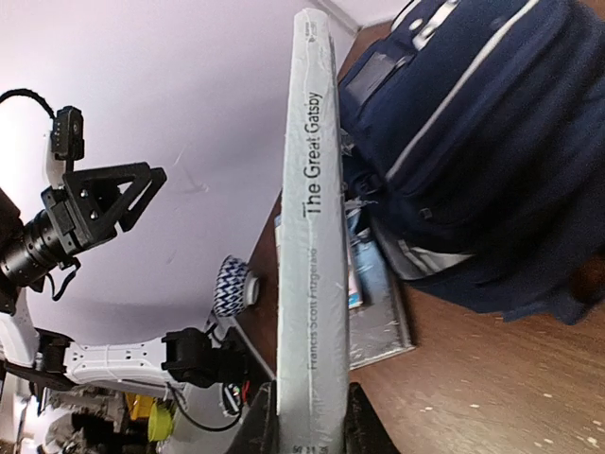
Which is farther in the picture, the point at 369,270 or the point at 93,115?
the point at 93,115

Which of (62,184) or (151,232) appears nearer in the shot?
(62,184)

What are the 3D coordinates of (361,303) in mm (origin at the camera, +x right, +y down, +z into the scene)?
(64, 93, 370)

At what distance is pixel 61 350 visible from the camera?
0.402 m

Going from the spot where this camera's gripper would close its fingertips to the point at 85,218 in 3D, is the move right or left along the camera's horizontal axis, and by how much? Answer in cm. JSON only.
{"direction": "left", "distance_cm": 19.3}

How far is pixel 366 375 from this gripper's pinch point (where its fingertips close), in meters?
0.296

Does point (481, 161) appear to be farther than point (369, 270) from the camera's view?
No

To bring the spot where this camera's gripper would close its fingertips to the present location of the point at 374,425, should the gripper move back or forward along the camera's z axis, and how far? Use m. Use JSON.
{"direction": "back", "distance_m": 0.026}

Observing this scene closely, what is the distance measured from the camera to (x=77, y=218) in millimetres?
232

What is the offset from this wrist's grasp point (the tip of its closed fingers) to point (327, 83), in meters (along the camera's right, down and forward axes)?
(0.006, -0.109, 0.024)

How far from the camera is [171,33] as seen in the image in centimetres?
50.5

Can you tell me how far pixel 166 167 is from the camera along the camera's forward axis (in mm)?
576

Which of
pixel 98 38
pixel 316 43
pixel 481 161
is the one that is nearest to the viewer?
pixel 316 43

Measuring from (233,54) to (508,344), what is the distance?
2.170ft

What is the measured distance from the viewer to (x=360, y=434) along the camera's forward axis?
63mm

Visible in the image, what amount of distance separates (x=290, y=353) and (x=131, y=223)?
0.971ft

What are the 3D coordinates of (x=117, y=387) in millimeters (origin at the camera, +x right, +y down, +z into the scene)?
(-446, 381, 597)

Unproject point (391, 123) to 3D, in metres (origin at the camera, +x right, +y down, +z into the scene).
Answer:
(0.088, -0.106, 0.315)

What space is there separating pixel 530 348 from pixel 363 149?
11.24 inches

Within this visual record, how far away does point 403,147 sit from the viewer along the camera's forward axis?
0.285 m

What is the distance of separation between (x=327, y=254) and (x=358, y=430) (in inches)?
1.87

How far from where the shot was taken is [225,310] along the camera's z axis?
52.9cm

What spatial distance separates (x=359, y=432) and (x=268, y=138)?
2.146 feet

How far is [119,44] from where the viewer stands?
0.460m

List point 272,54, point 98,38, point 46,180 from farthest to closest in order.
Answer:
point 272,54, point 98,38, point 46,180

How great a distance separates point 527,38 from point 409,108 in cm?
13.6

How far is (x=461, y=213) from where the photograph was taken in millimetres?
238
